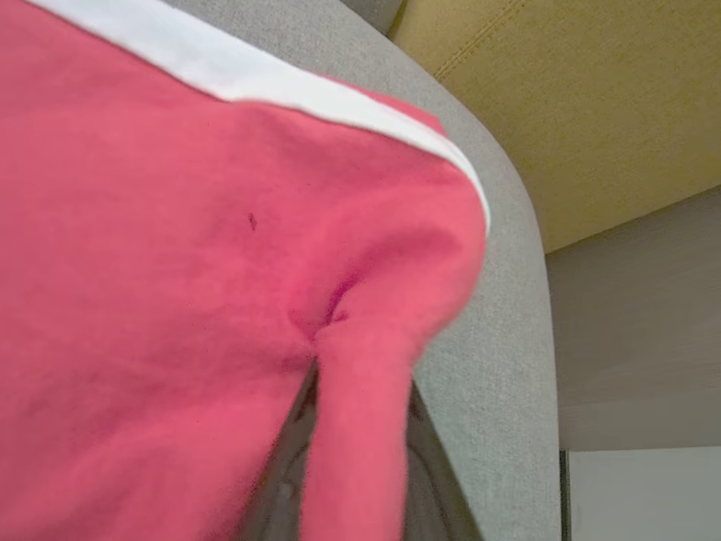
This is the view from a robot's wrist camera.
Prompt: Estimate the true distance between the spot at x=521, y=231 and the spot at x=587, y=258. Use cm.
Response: 25.4 centimetres or so.

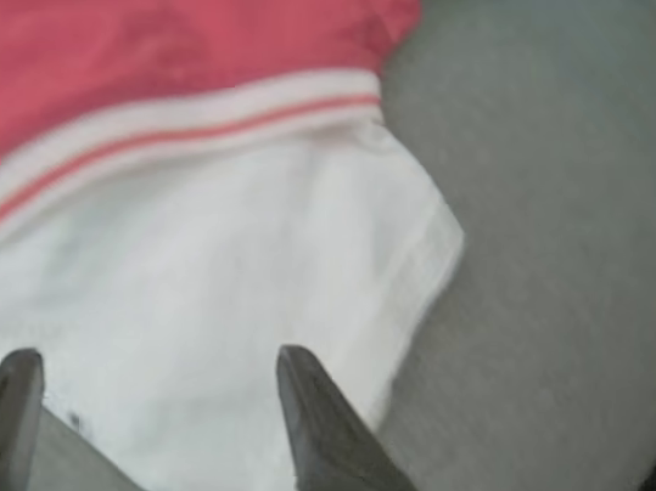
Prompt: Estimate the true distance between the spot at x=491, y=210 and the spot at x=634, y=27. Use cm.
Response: 12.3 centimetres or so.

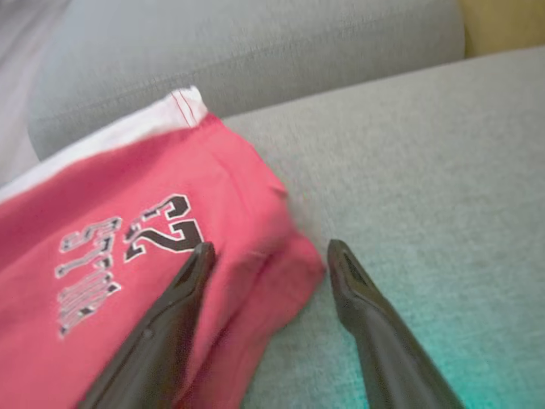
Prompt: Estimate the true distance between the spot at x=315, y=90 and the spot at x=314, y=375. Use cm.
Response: 29.5 centimetres or so.

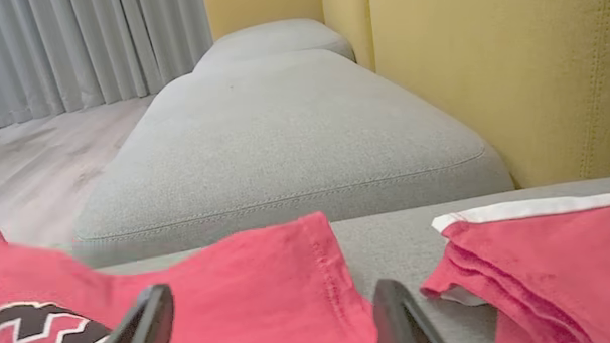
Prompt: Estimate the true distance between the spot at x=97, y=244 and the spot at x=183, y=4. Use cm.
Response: 318.2 centimetres or so.

